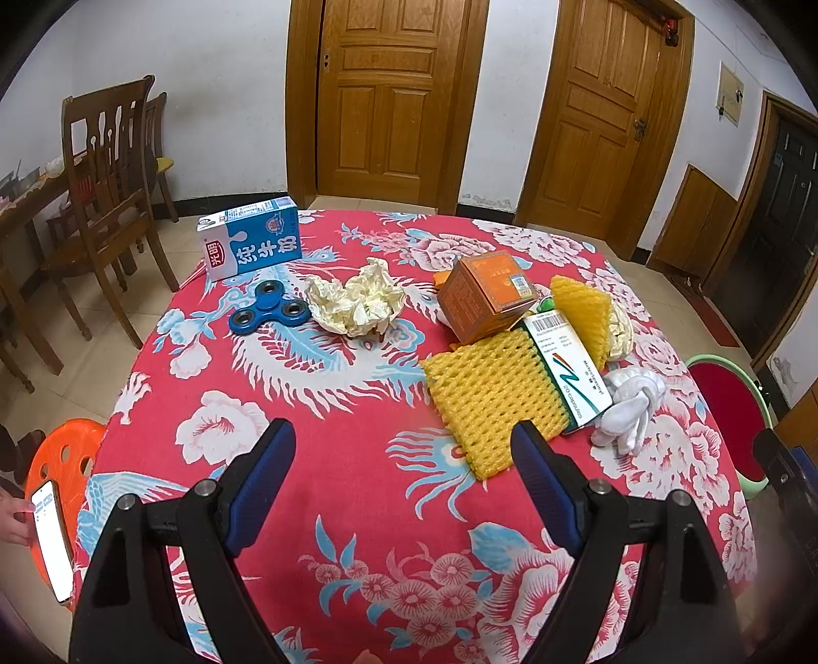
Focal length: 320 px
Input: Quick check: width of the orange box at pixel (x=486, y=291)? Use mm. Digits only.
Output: 64
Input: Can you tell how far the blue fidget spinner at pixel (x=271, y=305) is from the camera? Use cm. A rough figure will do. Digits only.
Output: 25
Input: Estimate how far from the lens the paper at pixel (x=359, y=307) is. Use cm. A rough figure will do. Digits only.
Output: 23
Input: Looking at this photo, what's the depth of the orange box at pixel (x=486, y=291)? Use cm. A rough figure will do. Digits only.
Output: 19
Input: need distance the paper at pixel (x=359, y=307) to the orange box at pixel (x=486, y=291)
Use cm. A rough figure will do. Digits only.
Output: 9
